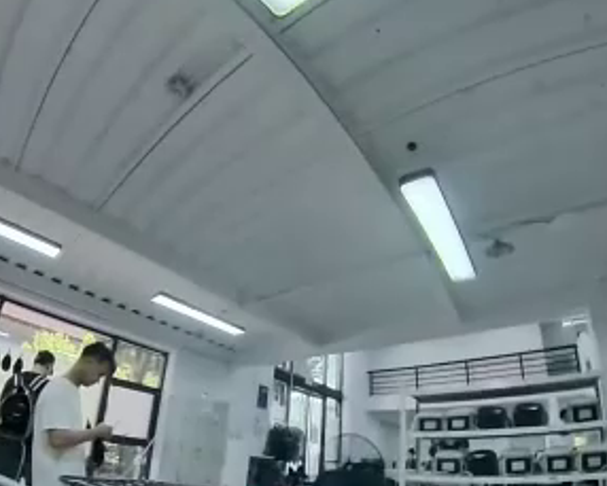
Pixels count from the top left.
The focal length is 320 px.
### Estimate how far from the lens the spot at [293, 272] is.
3.12 meters

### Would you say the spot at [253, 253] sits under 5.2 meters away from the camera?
Yes

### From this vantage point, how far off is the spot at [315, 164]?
2.10 meters

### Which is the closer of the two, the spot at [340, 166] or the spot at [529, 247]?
The spot at [340, 166]

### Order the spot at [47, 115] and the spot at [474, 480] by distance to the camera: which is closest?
The spot at [47, 115]

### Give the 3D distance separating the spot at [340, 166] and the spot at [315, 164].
0.16 meters

